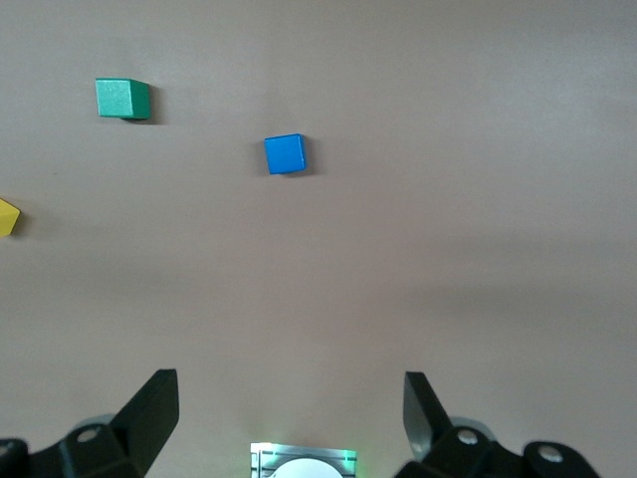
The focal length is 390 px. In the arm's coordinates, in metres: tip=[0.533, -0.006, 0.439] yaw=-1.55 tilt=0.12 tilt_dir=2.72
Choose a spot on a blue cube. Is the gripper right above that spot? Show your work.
Blue cube: pixel (284, 149)
Spot straight below the gripper: (326, 214)
Gap right in the image ≈ -0.056 m
Gap up in the image ≈ 0.097 m
Image right, in the arm's axes = (cos(yaw), sin(yaw)) = (cos(-1.55), sin(-1.55)) = (0.021, -1.000)
Image up, in the arm's axes = (-sin(yaw), cos(yaw)) = (1.000, 0.021)
Move = gap right * image right + gap up * image up = -0.056 * (0.021, -1.000) + 0.097 * (1.000, 0.021) = (0.096, 0.058) m
Target = tip + move = (0.533, -0.006) + (0.096, 0.058) = (0.629, 0.052) m
Length of the move = sqrt(0.096^2 + 0.058^2) = 0.112 m
Lined up (within 0.02 m)? 0.112 >= 0.02, so no
